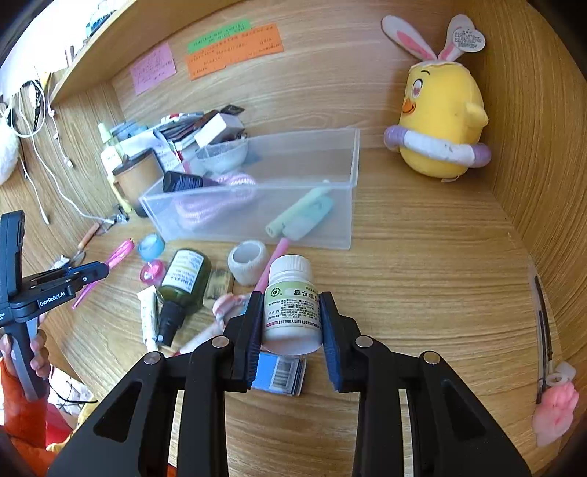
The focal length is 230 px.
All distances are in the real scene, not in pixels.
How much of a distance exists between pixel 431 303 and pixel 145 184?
17.35 inches

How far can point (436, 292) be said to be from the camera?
15.6 centimetres

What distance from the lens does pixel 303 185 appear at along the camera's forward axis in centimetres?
17.5

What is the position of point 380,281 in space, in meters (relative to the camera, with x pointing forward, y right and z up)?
(0.179, 0.077, -0.032)

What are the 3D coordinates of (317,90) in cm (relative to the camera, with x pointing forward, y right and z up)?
(34.0, 5.1, 27.5)

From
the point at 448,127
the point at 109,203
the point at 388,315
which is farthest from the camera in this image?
the point at 109,203

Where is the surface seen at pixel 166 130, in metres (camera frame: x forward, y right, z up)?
(0.332, -0.225, 0.206)

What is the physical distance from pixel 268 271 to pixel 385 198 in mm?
180

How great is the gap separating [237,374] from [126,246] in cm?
25.8

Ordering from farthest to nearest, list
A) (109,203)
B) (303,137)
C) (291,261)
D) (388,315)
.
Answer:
(109,203) → (303,137) → (388,315) → (291,261)

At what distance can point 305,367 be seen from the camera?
13.6cm

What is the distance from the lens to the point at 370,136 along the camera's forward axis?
37.5 cm

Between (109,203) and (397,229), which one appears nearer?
(397,229)

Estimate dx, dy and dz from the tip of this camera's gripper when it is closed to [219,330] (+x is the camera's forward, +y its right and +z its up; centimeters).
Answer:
(3.0, -5.5, -3.0)

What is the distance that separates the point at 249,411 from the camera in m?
0.120

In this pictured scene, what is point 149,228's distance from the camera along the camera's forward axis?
34.2cm

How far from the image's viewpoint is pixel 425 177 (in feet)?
0.926

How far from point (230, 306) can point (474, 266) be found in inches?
8.63

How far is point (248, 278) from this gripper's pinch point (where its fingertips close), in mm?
79

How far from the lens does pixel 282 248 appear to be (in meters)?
0.188

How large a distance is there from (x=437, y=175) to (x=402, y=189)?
5.7cm

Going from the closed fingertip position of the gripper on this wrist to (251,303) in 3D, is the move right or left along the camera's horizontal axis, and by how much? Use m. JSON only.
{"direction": "left", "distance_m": 0.020}

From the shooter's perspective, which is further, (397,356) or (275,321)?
(275,321)

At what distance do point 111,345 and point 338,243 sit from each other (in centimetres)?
27.0

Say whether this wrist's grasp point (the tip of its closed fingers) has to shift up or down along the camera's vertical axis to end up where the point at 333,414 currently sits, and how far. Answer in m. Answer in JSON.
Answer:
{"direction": "down", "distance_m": 0.070}

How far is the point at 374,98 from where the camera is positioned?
1.058ft
